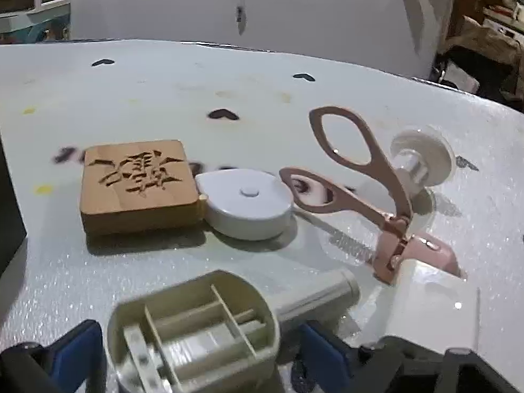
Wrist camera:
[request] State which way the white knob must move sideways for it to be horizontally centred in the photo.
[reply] Left
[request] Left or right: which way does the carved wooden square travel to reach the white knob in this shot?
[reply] Right
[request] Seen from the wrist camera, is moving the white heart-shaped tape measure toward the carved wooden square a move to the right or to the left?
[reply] Left
